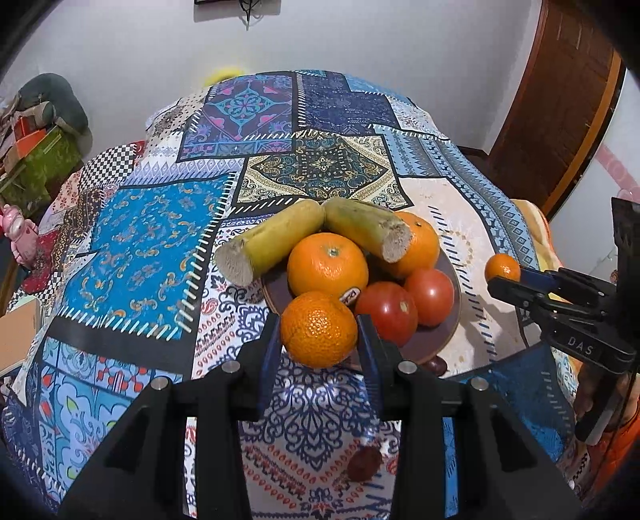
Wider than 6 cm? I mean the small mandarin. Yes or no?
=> no
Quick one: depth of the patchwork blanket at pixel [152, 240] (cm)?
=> 23.1
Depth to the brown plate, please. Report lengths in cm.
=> 19.7
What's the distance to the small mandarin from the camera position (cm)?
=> 10.6
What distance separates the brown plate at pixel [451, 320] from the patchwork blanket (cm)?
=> 32.0
